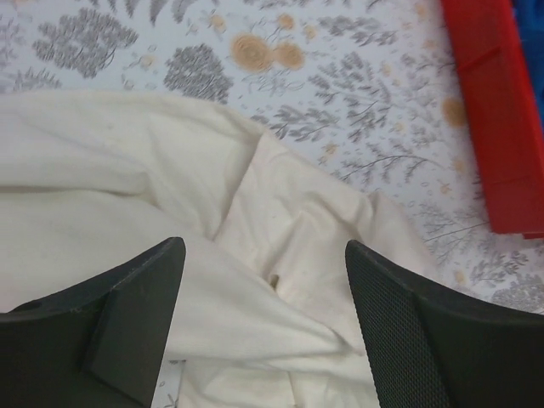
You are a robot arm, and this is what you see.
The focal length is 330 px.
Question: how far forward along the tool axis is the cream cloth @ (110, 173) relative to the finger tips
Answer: 8.1 centimeters

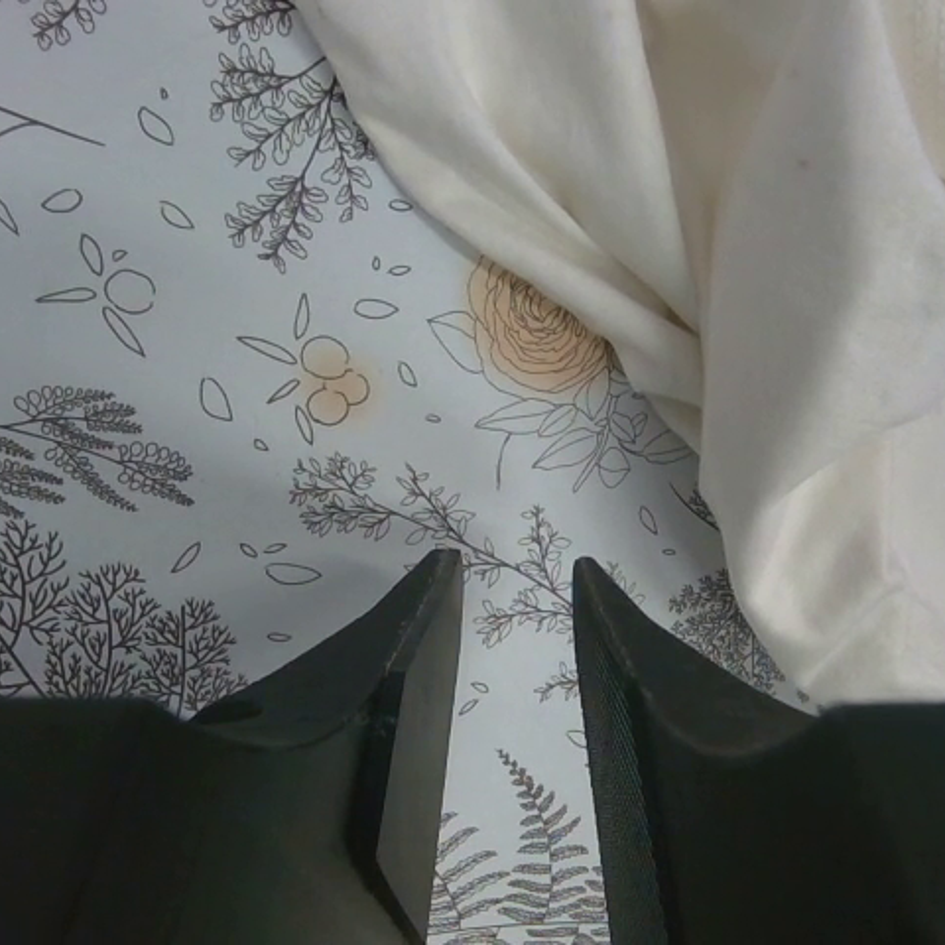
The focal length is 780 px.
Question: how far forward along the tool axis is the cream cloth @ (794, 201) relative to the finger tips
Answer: 3.5 centimeters

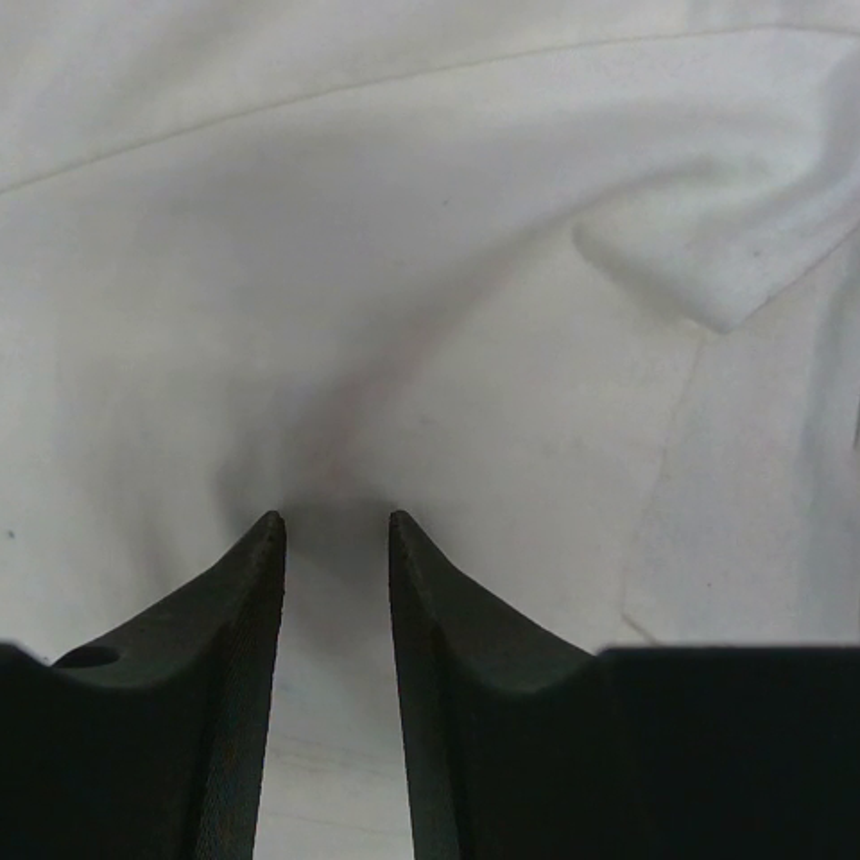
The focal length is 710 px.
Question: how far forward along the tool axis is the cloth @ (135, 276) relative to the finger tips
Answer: 3.6 centimeters

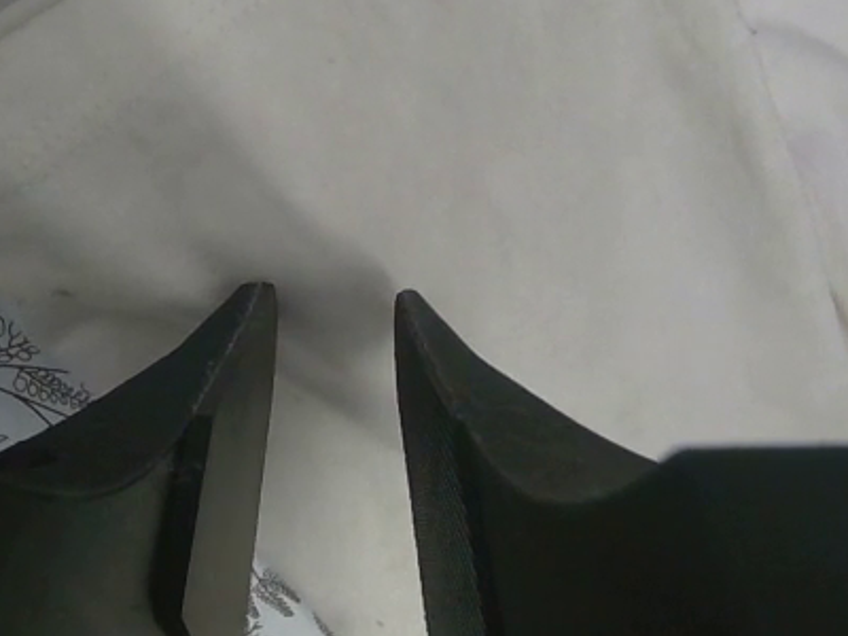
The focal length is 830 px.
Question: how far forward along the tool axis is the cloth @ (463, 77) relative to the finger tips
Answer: 3.7 centimeters

